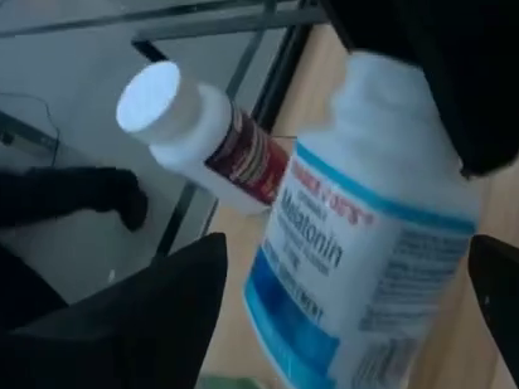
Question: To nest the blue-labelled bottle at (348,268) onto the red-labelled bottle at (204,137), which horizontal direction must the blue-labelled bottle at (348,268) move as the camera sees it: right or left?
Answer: left

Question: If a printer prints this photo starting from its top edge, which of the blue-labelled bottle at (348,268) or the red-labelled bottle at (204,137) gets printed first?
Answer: the red-labelled bottle

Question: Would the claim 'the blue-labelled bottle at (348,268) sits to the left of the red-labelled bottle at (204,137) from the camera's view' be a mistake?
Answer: yes

